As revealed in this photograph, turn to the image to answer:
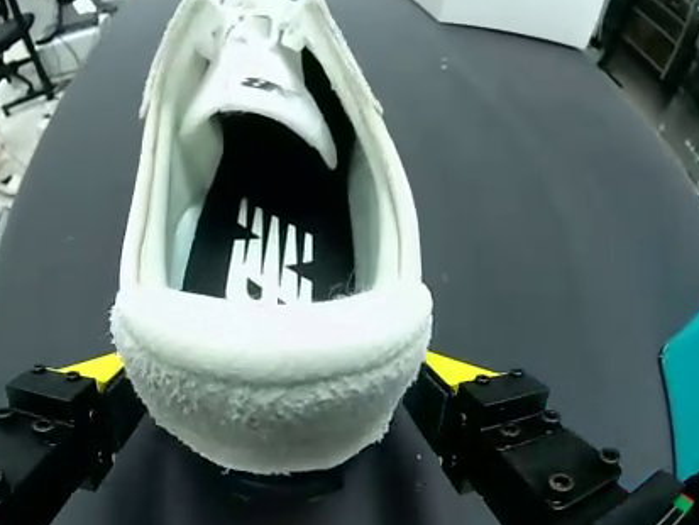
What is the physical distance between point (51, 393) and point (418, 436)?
13.3 centimetres

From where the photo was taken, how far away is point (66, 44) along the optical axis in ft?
3.531

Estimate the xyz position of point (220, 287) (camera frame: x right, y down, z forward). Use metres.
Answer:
(-0.043, 0.009, 0.116)

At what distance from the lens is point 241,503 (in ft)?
0.369

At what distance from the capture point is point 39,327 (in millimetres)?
126

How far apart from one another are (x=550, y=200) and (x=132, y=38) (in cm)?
41.4

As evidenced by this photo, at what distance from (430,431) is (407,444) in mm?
49

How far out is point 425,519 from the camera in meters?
0.120

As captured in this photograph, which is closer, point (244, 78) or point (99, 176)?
point (244, 78)

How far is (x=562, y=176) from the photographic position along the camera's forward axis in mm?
237

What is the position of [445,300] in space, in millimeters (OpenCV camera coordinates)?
(48, 19, 171)

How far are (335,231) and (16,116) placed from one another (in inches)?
84.81

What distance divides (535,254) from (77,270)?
0.838ft

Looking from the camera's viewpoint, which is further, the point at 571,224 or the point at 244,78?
the point at 571,224

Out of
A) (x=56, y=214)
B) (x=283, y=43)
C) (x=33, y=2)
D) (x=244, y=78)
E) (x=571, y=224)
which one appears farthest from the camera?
(x=33, y=2)

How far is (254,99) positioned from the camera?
10.0cm

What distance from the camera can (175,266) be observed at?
10.9 centimetres

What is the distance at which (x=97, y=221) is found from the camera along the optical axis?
16.1 centimetres

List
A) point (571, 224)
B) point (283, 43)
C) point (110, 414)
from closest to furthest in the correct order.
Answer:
point (110, 414), point (283, 43), point (571, 224)

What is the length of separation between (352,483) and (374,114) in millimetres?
135

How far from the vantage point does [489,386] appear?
3.11 inches

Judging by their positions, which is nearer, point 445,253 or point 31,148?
point 445,253

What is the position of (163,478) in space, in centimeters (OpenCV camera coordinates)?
(-6.8, 8.9, 11.0)
